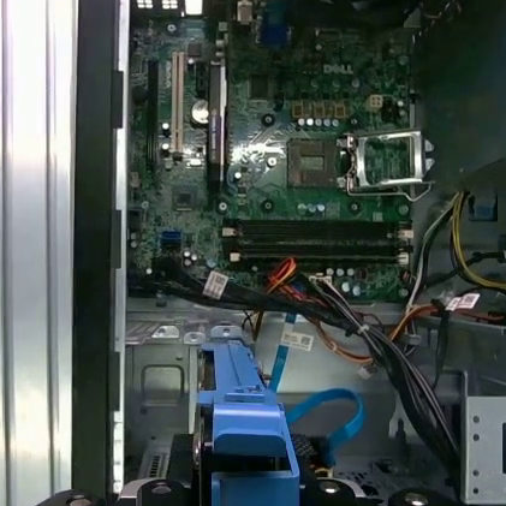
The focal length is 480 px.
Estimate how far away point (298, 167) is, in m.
0.412
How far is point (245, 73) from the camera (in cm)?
41.6
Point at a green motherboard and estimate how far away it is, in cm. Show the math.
Location: (277, 202)
Edges: (263, 280), (274, 45)
Size in the image = √((274 - 263)² + (280 - 45)²) = 235 px
Real size ≈ 20.7 cm
Distance from the camera = focal length · real size / size in the image = 480 · 20.7 / 235 = 42.3 cm
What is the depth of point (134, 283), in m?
0.387
